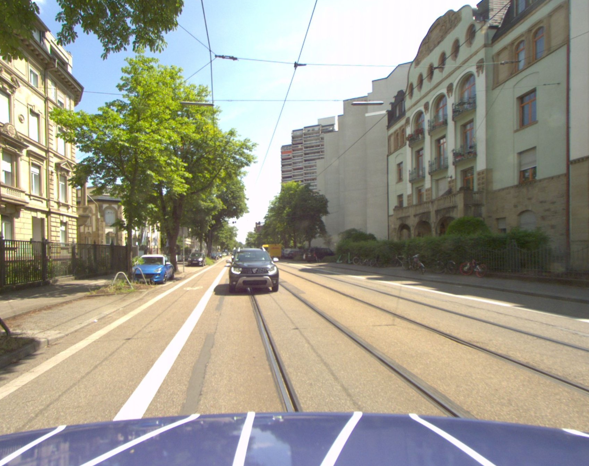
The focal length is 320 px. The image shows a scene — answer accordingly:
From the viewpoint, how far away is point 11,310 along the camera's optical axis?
25.3ft

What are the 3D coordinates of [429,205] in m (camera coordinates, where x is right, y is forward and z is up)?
(10.54, 27.53, 2.07)

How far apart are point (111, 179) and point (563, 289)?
17440 millimetres

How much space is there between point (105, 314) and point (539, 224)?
23112mm

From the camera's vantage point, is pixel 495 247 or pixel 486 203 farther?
pixel 486 203

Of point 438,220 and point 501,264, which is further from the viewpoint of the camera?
point 438,220

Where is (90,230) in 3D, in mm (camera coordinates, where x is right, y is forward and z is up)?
(-25468, 36030, 384)

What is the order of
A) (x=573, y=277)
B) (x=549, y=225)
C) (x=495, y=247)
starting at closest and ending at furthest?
1. (x=573, y=277)
2. (x=495, y=247)
3. (x=549, y=225)

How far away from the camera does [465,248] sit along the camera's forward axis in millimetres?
17501

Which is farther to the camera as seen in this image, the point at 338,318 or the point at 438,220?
the point at 438,220

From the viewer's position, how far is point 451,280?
637 inches

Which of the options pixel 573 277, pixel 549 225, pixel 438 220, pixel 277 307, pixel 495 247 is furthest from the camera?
pixel 438 220

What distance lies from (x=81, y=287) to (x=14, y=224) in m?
10.3

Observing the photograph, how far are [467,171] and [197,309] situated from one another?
24998 millimetres

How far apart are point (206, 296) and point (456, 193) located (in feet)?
74.2

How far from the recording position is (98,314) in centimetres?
793

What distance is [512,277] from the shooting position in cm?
1473

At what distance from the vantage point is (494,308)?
30.6 ft

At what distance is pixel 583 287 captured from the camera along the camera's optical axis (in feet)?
38.9

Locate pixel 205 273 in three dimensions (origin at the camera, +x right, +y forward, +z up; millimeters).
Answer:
(-6740, 22511, -3041)

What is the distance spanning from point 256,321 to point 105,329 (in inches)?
137

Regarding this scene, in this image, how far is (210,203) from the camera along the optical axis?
126 feet

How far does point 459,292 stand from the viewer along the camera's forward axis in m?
12.6
